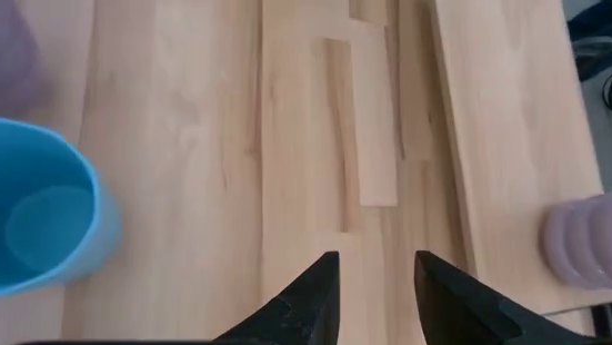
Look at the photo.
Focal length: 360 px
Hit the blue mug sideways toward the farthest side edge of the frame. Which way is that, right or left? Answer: right
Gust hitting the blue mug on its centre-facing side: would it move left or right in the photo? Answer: left
